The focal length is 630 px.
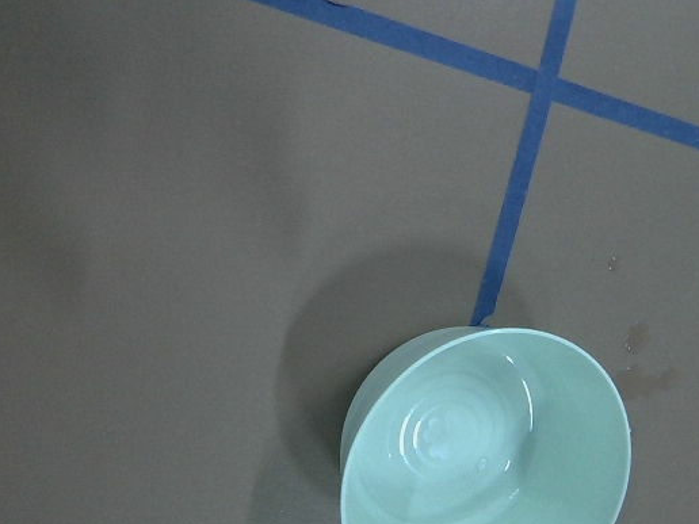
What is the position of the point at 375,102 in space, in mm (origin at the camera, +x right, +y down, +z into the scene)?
(10, -62, 244)

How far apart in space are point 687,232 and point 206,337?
22.1cm

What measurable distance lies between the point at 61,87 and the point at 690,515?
347 millimetres

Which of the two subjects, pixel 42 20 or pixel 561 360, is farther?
pixel 561 360

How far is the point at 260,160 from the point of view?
0.236 metres

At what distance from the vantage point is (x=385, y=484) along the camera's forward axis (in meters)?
0.262

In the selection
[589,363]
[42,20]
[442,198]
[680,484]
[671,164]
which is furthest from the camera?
[680,484]

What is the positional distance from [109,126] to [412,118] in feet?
0.369

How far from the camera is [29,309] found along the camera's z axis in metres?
0.225

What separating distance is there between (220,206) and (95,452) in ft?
0.340

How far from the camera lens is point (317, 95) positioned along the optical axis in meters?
0.238

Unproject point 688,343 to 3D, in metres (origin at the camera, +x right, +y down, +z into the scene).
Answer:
(0.164, 0.039, 0.299)

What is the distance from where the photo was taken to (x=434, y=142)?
252 mm

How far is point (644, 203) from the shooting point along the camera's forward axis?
0.280m

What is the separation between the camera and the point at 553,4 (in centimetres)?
25.5

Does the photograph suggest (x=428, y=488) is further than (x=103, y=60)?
Yes

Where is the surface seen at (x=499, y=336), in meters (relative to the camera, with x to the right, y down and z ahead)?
(0.057, 0.028, 0.236)

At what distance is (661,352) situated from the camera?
0.296 meters

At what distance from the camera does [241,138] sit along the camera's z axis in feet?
0.766

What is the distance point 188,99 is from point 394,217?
0.294 feet

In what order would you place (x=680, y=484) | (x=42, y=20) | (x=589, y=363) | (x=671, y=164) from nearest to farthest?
(x=42, y=20)
(x=589, y=363)
(x=671, y=164)
(x=680, y=484)

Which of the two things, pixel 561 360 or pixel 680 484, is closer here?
pixel 561 360

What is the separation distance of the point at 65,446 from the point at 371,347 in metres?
0.121
